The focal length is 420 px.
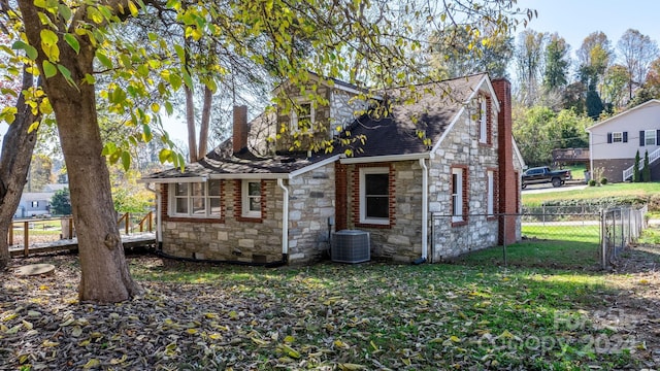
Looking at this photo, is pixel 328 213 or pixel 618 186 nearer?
pixel 328 213

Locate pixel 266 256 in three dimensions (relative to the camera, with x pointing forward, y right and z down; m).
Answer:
(11.54, -1.73, 1.92)

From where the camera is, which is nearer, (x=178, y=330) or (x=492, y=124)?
(x=178, y=330)

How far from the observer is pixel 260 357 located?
3.90 meters

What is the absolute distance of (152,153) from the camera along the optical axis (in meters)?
20.8

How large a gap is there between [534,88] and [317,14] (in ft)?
171

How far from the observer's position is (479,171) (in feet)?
44.0

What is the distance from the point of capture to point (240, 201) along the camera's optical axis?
12.3 metres

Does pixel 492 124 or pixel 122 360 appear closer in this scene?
pixel 122 360

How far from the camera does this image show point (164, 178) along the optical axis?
13.7 metres

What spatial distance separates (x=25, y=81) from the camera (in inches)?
367

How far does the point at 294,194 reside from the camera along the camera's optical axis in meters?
11.1

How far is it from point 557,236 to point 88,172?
16.3 m

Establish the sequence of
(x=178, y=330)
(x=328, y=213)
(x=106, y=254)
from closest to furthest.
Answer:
(x=178, y=330), (x=106, y=254), (x=328, y=213)

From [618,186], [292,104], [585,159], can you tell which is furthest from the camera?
[585,159]

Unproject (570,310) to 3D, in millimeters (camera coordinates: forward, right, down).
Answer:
(5367, 3048, 1586)

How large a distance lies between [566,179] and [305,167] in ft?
100

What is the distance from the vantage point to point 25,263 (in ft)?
38.9

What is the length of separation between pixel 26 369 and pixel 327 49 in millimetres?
5166

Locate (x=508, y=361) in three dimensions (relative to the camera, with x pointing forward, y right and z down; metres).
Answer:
(3.80, 1.60, 1.58)

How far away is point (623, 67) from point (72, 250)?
186 ft

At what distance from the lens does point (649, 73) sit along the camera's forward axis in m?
42.8

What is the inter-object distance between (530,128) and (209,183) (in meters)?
33.7
